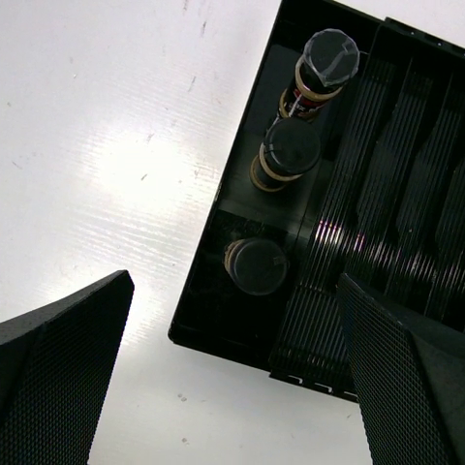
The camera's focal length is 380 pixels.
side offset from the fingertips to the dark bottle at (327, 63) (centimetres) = right by 6.0
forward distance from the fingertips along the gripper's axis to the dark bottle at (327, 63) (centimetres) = 18.1
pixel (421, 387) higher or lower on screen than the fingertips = lower
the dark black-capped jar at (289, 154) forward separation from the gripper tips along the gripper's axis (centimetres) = 13.0
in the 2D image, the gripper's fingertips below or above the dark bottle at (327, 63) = below
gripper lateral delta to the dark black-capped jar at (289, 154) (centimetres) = right by 3.3
